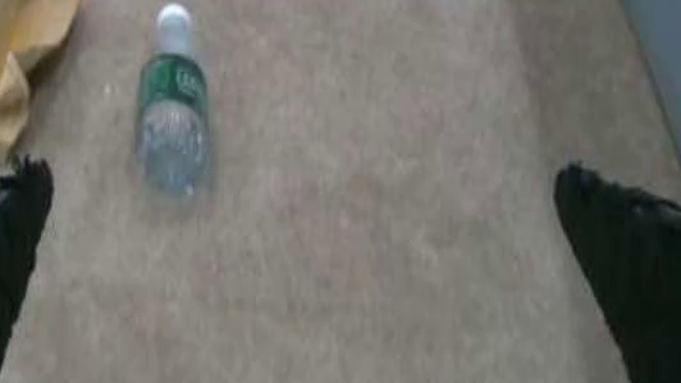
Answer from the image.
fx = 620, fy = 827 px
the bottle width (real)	0.051 meters
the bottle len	0.152 meters
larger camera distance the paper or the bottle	The paper
